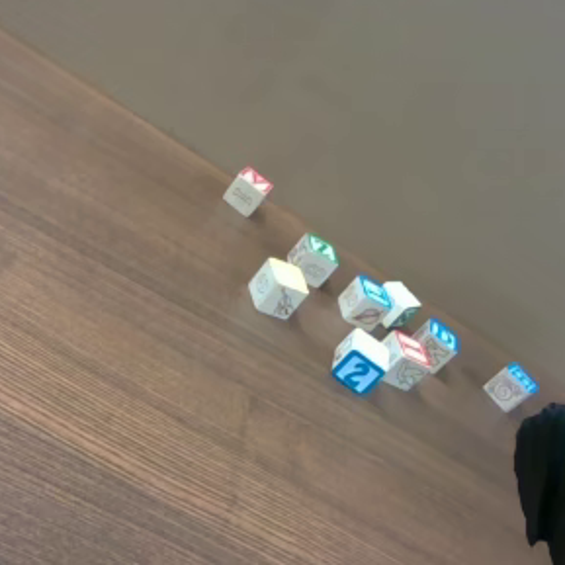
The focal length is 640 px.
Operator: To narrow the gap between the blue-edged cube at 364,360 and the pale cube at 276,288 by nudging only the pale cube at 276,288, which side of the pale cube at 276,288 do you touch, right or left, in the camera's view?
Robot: left
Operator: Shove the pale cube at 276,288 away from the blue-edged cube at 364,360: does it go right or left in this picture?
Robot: left
